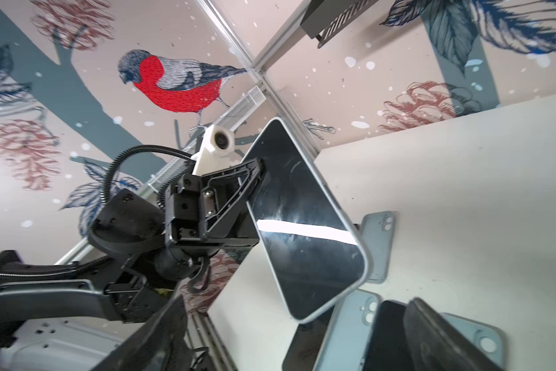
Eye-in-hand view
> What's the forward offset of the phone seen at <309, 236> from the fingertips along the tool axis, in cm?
approximately 6.2 cm
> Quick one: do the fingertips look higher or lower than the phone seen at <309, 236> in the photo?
lower
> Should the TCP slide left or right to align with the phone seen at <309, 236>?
right
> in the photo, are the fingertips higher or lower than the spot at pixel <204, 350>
higher
